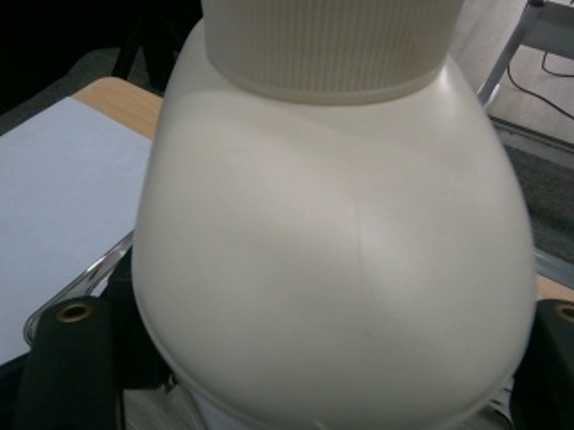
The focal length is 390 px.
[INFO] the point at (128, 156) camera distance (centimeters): 39
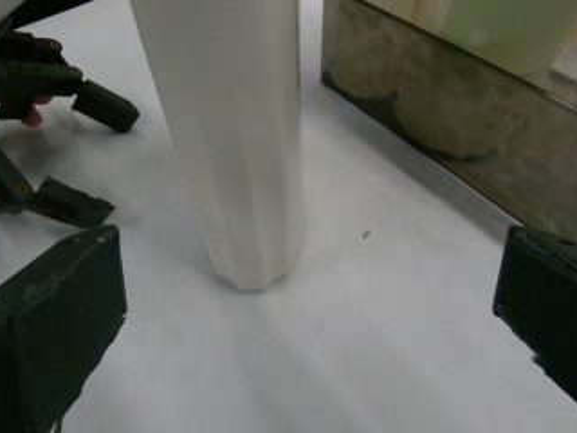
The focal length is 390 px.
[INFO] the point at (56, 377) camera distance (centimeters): 6
